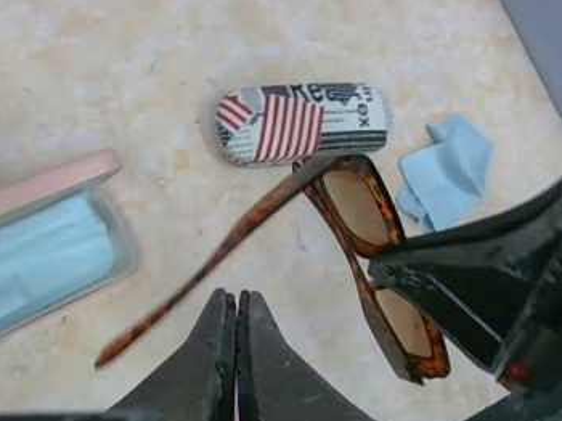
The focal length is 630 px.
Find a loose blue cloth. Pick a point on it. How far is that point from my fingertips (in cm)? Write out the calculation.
Where the fingertips would meet: at (240, 308), depth ≈ 14.9 cm
Loose blue cloth: at (445, 171), depth ≈ 57.8 cm
Ahead = object depth - fingertip depth = 57.8 - 14.9 = 42.9 cm
Right of the fingertips ≈ 19.2 cm
Down from the fingertips ≈ -7.1 cm
Total distance = sqrt(ahead^2 + right^2 + down^2) = sqrt(42.9^2 + 19.2^2 + (-7.1)^2) = 47.5 cm
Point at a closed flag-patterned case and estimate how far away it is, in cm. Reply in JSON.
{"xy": [296, 124], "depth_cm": 50.0}
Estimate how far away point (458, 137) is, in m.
0.587
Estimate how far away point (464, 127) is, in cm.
60.9
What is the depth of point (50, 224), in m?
0.424
